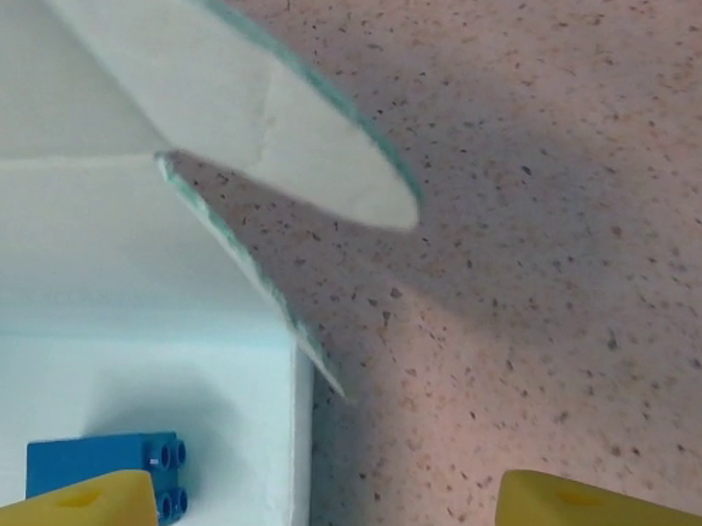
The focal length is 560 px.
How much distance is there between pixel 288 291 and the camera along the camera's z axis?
211 millimetres

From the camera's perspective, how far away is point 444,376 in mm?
200

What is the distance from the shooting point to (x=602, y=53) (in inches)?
9.14

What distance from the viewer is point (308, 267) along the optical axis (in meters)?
0.213

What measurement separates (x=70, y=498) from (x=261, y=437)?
0.124m

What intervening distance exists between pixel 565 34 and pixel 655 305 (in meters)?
0.115

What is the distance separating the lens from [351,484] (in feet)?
0.627

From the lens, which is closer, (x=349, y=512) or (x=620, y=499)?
(x=620, y=499)

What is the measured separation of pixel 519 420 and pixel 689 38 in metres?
0.167

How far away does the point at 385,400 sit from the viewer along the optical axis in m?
0.199

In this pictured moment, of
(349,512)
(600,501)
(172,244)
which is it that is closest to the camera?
(600,501)

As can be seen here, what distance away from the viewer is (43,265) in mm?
118

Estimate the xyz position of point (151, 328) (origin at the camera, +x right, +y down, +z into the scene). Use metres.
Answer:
(-0.070, 0.023, 0.188)

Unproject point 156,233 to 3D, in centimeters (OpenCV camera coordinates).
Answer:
(-3.4, -0.5, 9.5)

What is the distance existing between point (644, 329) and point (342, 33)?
6.58 inches

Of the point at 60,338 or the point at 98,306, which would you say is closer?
the point at 98,306

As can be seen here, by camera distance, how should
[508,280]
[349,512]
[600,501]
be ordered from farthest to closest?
[508,280] > [349,512] > [600,501]

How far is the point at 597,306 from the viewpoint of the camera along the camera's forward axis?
20.4cm

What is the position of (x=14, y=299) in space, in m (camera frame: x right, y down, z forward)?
(-0.097, 0.011, 0.153)

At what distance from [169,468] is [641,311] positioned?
174mm

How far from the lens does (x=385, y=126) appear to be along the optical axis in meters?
0.228

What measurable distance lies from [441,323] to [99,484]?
0.144 m

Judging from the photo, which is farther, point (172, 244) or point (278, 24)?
point (278, 24)
